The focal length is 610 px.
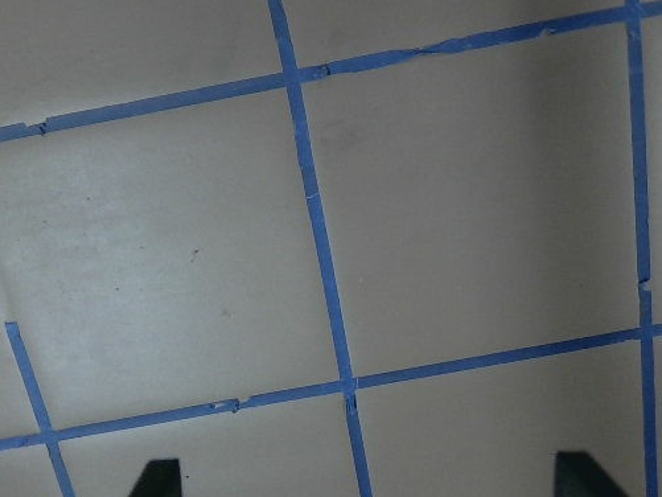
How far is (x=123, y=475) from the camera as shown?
0.508m

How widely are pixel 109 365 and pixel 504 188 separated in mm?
333

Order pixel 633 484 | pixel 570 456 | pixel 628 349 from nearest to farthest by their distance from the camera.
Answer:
1. pixel 570 456
2. pixel 628 349
3. pixel 633 484

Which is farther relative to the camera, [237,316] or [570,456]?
[237,316]

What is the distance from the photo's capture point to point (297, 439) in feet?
1.651

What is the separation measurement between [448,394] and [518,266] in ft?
0.388

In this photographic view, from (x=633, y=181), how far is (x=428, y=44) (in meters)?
0.184

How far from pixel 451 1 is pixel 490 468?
0.371 m

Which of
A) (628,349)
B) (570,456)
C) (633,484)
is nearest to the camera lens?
(570,456)

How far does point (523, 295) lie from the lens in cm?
47.5

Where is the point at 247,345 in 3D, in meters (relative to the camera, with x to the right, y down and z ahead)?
(-0.065, 0.076, 0.479)

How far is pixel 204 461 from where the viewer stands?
0.506 meters

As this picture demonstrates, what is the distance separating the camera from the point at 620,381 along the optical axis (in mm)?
498

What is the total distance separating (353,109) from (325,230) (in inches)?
3.58

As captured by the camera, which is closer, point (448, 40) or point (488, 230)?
point (448, 40)

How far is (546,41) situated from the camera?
0.424m

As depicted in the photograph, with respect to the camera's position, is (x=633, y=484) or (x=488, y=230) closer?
(x=488, y=230)

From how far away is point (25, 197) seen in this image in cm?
44.2

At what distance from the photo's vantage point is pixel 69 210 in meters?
0.446

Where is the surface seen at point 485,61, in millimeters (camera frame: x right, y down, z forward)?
(108, -131, 427)

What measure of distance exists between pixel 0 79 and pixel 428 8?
0.983 ft

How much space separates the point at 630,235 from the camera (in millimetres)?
465

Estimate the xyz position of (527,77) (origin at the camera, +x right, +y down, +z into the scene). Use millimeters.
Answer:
(138, -120, 430)
